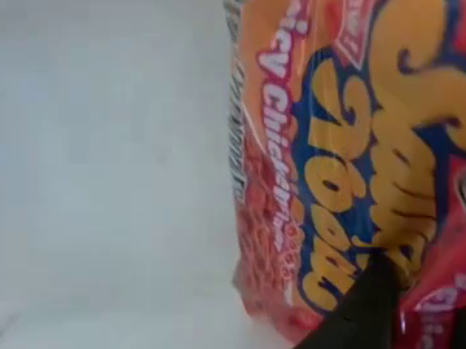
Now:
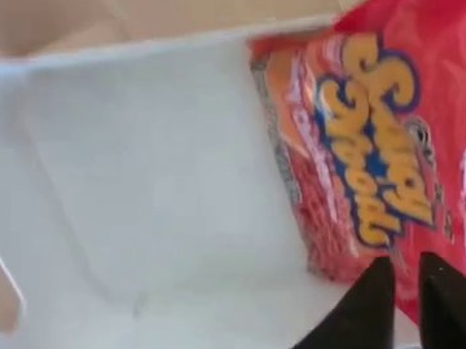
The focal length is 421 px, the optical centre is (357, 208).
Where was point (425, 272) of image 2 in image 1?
on the gripper
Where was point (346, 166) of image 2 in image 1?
[313, 199]
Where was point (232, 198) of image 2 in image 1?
[158, 205]
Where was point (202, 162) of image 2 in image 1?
[135, 153]
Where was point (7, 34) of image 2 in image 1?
out of view
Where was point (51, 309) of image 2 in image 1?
out of view
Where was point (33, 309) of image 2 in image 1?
out of view
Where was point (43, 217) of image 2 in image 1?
out of view
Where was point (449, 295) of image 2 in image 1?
on the gripper
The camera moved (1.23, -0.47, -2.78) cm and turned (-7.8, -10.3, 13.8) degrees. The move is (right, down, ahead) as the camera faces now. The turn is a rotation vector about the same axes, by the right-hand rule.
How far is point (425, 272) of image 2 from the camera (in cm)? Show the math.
Match in image 1: it moves with the camera, so can't triangulate
Depth by eye ≈ 9.4 cm
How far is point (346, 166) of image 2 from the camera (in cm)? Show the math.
Match in image 1: (313, 199)
Lens distortion: small
With the camera's turn undone = (313, 199) rotated by (7.8, 10.3, -13.8) degrees = (380, 143)
Shift in x = 380 − 346 = 34 px
Pixels from centre = 380 − 357 = 23 px
Depth = (focal length × move right − pixels from centre × move ahead) / shift = (421 × 1.23 − 23 × (-2.78)) / 34 = (517.83 − (-63.94)) / 34 = 581.77 / 34 = 17.1 cm
